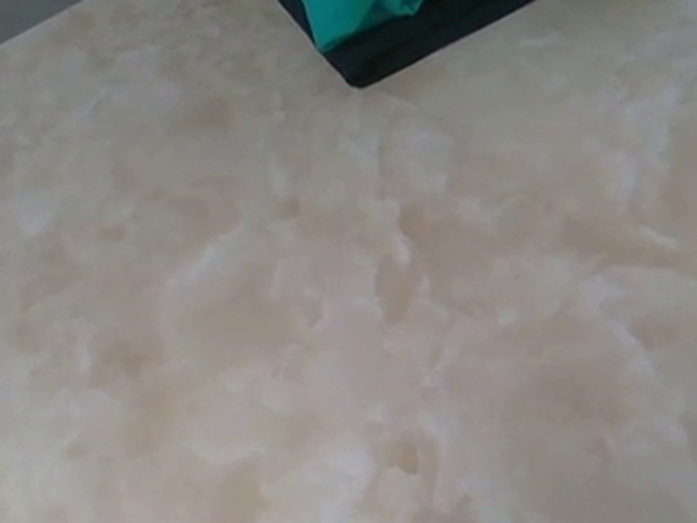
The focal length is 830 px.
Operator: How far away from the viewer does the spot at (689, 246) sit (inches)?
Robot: Approx. 10.2 inches.
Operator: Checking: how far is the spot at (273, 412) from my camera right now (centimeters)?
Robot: Approx. 26.5 centimeters.
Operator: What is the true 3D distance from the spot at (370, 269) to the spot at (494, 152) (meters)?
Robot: Approx. 0.067 meters.
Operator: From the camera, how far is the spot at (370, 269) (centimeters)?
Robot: Approx. 29.2 centimeters.
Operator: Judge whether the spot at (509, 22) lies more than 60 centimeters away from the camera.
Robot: No.
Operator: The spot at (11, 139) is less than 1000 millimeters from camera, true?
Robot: Yes.
